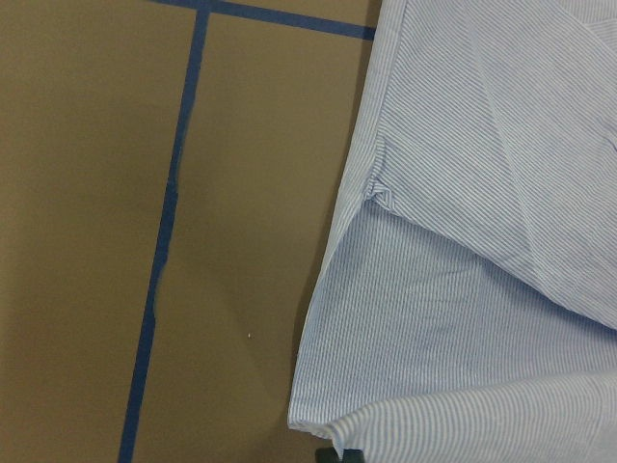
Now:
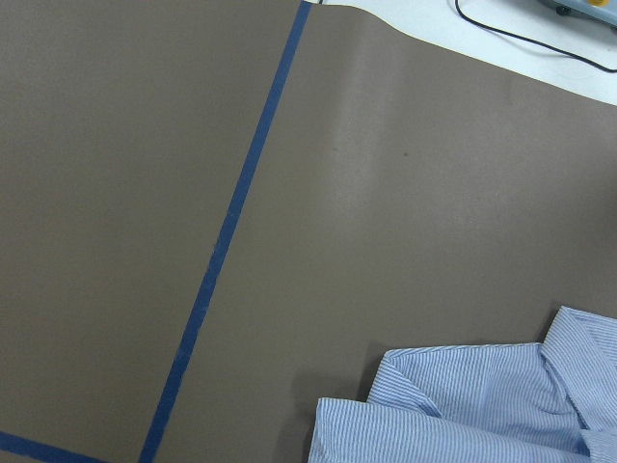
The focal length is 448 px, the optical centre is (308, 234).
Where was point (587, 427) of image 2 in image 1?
out of view
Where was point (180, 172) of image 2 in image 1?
out of view
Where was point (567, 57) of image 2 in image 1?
out of view
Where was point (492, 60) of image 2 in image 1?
out of view
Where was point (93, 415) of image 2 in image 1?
out of view
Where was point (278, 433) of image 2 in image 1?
out of view
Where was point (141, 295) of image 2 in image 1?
out of view
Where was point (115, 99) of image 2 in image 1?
out of view
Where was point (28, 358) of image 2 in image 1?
out of view
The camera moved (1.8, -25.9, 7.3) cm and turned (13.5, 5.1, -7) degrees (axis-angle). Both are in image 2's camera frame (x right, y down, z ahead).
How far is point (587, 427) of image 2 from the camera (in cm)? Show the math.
In image 1: out of view, so can't triangulate
Estimated depth ≈ 33.4 cm
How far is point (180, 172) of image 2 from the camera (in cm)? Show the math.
In image 1: out of view, so can't triangulate
Estimated depth ≈ 34.4 cm
